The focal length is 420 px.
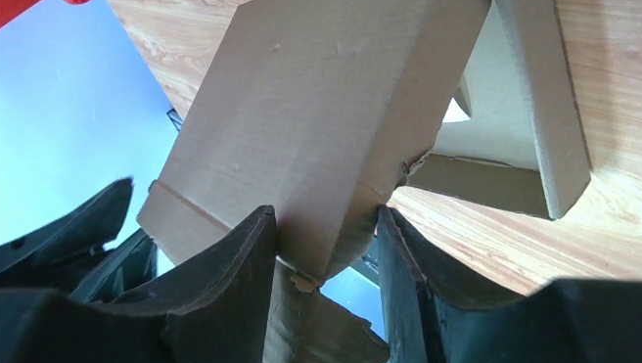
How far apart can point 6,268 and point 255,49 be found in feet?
0.70

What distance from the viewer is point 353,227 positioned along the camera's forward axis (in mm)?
132

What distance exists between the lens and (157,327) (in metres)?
0.05

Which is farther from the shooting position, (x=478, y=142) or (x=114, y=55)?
(x=114, y=55)

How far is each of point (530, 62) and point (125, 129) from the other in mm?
767

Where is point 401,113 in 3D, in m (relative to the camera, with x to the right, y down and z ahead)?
(0.027, -0.023, 0.137)

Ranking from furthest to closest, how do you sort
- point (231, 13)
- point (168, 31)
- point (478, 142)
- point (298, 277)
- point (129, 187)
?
1. point (168, 31)
2. point (231, 13)
3. point (129, 187)
4. point (478, 142)
5. point (298, 277)

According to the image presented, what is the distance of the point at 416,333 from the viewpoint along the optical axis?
0.08m

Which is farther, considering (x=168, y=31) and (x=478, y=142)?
(x=168, y=31)

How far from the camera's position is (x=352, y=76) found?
5.99 inches

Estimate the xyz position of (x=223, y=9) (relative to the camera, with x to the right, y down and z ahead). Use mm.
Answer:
(-87, -155, 369)

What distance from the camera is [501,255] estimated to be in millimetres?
309

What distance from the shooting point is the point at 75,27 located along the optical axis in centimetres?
65.9

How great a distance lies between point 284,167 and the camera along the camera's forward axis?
0.16 metres

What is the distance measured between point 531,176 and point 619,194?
0.04 metres

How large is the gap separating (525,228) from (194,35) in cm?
38.6

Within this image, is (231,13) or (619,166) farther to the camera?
(231,13)

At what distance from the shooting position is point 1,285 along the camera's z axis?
274 millimetres

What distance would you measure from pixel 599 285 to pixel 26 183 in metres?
0.84

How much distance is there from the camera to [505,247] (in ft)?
0.98

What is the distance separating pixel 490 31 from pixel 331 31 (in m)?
0.07

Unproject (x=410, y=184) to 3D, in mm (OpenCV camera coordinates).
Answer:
(58, 2, 272)

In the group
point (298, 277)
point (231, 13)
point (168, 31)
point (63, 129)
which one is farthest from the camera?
point (63, 129)
